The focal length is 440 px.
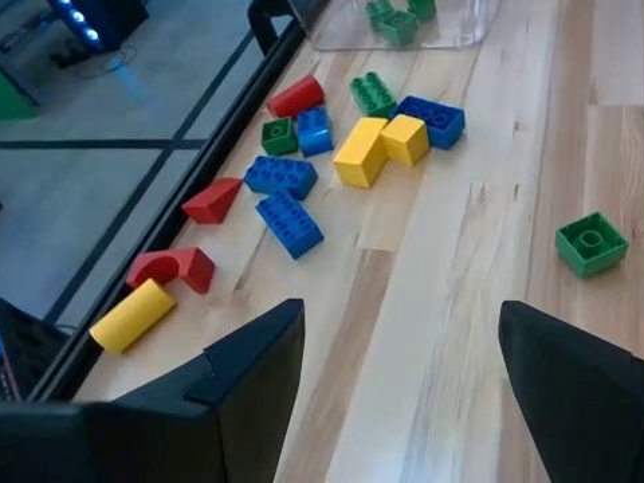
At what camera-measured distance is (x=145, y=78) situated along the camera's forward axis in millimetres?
2770

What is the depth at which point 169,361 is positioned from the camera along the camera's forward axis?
1.154 feet

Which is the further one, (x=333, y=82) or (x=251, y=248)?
(x=333, y=82)

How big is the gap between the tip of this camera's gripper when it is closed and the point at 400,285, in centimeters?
21.6

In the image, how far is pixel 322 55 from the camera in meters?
0.559

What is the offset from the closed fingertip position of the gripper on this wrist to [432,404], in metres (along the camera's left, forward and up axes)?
(-0.047, 0.154, -0.081)

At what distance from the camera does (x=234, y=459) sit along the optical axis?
65mm

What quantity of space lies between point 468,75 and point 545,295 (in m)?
0.265

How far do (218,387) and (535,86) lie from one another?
433 mm

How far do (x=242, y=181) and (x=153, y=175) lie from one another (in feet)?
5.973

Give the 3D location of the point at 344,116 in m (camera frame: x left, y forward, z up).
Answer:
(-0.025, 0.468, 0.135)

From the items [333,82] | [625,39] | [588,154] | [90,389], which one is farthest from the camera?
[333,82]

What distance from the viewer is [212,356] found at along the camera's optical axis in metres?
0.076

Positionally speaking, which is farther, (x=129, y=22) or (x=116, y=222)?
(x=129, y=22)

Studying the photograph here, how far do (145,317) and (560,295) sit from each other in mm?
315

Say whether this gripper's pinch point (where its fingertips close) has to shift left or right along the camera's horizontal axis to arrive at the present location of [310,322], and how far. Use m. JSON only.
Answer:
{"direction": "left", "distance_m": 0.029}

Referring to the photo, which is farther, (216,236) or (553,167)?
(216,236)

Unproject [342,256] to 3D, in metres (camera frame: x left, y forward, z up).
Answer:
(-0.018, 0.355, -0.013)

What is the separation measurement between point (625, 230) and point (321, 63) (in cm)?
40.1

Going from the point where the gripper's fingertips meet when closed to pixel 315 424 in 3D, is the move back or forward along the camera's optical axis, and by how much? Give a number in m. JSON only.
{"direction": "forward", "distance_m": 0.173}

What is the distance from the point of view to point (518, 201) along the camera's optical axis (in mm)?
328

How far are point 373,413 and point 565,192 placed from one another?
21.9 cm

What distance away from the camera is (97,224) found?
2033mm

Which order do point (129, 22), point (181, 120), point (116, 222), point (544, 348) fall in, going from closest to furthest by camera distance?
1. point (544, 348)
2. point (116, 222)
3. point (181, 120)
4. point (129, 22)

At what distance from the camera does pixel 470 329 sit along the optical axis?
0.925ft

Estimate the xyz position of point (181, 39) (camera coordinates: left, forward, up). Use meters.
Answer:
(0.917, 2.967, 1.332)

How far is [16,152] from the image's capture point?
2734 mm
